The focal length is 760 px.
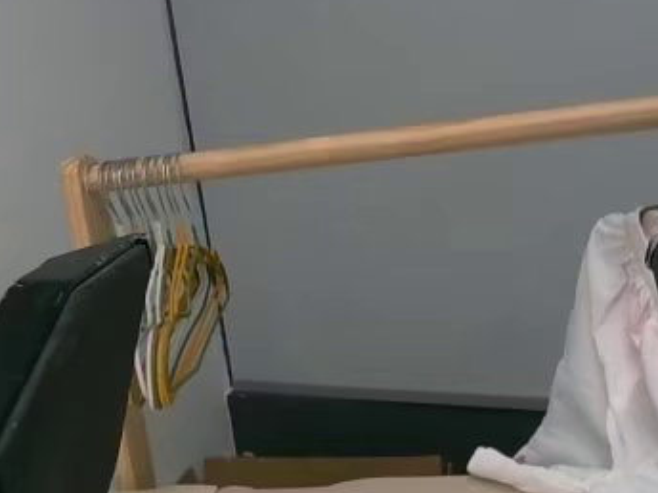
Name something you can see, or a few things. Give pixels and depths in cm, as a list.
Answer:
- shorts [636, 486]: 59.7 cm

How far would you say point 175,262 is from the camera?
0.696 meters

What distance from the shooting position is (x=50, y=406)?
7.0cm

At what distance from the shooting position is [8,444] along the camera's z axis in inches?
2.49

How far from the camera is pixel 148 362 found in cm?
60.6

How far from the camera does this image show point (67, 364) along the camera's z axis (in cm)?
7.4

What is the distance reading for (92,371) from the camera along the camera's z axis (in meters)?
0.081

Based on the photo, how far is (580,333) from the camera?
675 millimetres

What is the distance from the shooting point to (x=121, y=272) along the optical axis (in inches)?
3.62
